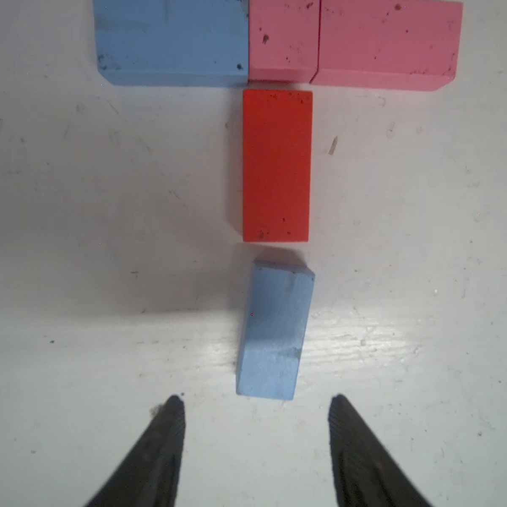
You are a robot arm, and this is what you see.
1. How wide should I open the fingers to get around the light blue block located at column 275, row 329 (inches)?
1.1 in.
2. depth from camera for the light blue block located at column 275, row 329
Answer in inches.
5.3 in.
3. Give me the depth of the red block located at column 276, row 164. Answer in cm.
12.3 cm.
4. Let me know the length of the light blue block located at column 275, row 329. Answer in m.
0.063 m.
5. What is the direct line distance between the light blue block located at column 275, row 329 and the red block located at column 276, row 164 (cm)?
7.1 cm.
